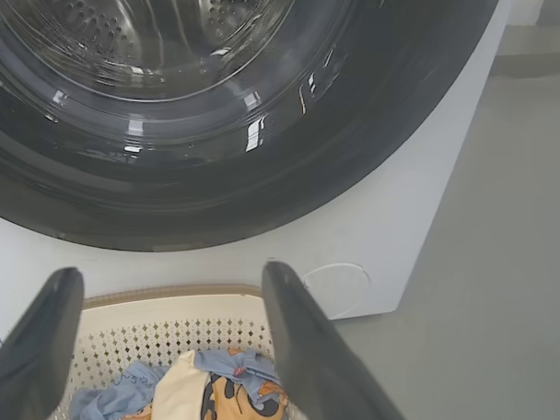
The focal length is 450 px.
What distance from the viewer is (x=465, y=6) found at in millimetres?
339

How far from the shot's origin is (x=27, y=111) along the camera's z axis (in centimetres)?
31.8

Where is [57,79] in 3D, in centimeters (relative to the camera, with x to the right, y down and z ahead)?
(-18.0, -10.6, 33.9)

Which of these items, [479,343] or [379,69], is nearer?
[379,69]

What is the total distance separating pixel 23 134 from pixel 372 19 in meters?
0.28

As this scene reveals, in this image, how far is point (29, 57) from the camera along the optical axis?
12.63 inches

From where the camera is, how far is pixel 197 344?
1.718 ft

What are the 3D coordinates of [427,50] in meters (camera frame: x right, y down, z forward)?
(0.105, -0.117, 0.355)

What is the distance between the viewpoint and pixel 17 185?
1.079ft

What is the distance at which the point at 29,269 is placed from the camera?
421 mm

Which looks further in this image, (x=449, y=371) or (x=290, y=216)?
(x=449, y=371)

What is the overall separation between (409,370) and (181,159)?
0.40 m

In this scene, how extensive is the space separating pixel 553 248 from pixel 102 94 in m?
0.74

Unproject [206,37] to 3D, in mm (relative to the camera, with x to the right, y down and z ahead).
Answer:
(-64, -150, 387)

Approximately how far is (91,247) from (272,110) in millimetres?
220

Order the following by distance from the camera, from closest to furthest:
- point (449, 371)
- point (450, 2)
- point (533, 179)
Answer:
point (450, 2) → point (449, 371) → point (533, 179)

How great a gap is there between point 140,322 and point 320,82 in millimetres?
314

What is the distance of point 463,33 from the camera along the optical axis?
34.9 cm

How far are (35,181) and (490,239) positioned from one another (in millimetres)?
712

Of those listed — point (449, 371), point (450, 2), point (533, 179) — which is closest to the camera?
point (450, 2)

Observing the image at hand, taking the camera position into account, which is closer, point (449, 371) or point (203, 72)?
point (203, 72)

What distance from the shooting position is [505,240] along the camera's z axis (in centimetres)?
81.1

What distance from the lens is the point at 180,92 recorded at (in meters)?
0.40
